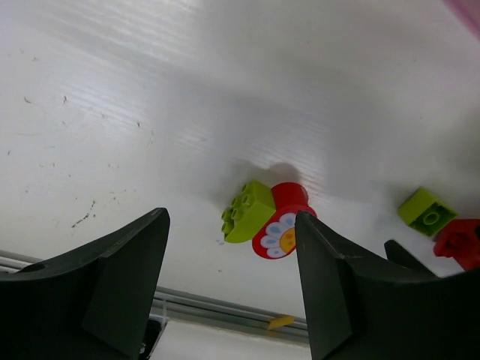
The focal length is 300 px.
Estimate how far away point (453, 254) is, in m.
0.276
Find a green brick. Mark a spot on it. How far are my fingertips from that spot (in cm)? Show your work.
Where the fingertips would meet: at (227, 215), depth ≈ 14.9 cm
Green brick: at (252, 209), depth ≈ 22.5 cm
Forward = object depth - fingertip depth = 22.5 - 14.9 = 7.6 cm
Right of the fingertips ≈ 1.5 cm
Down from the fingertips ≈ 0.4 cm
Total distance = sqrt(forward^2 + right^2 + down^2) = sqrt(7.6^2 + 1.5^2 + 0.4^2) = 7.8 cm
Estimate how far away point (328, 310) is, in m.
0.089
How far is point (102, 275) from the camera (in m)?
0.081
